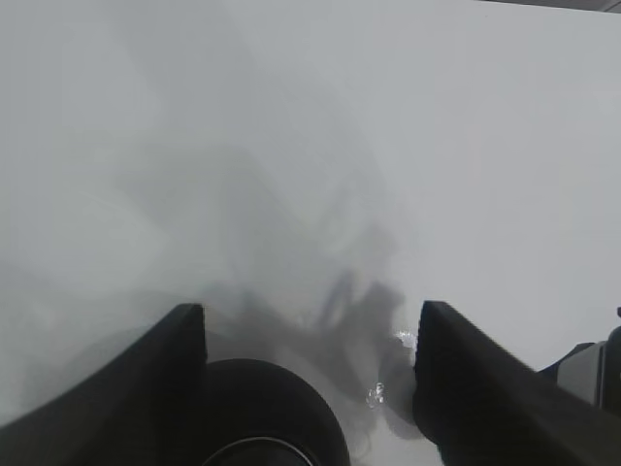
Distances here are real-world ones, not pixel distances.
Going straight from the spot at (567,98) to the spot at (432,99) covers 16cm.
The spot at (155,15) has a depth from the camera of 36cm.
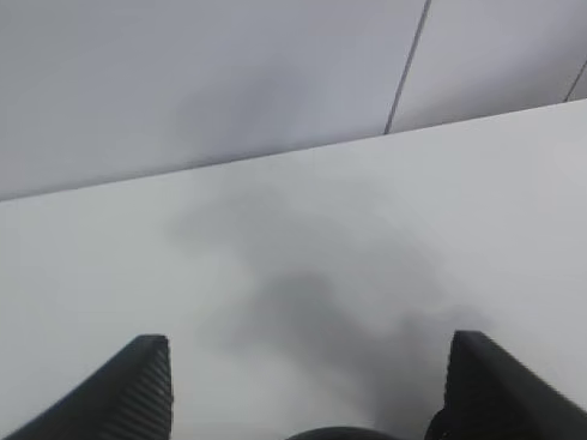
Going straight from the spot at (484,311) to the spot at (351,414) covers 15cm.
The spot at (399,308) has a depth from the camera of 47cm.
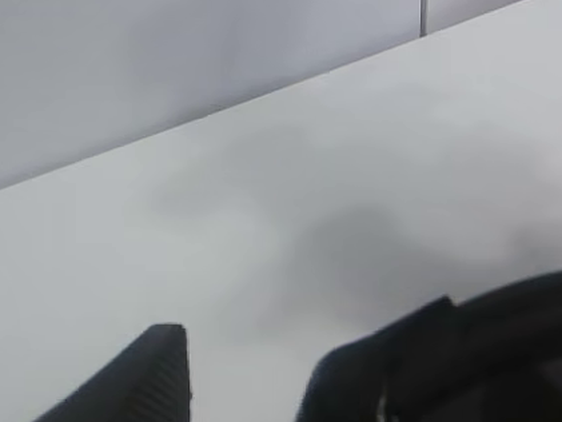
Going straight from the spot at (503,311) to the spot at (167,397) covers 5cm.
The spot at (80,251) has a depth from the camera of 35cm.
